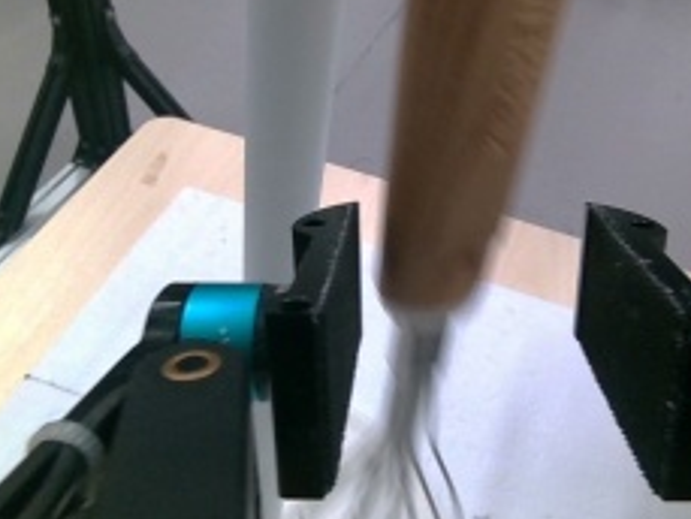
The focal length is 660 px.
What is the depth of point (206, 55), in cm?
181.3
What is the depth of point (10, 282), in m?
0.469
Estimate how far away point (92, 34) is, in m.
1.180
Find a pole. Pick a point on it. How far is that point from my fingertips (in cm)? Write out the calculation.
Where the fingertips would meet: pixel (466, 273), depth ≈ 11.4 cm
Pole: pixel (291, 34), depth ≈ 12.4 cm
Ahead = object depth - fingertip depth = 12.4 - 11.4 = 1.0 cm
Right of the fingertips ≈ -3.2 cm
Down from the fingertips ≈ -4.4 cm
Total distance = √(ahead² + right² + down²) = √(1.0² + (-3.2)² + (-4.4)²) = 5.5 cm
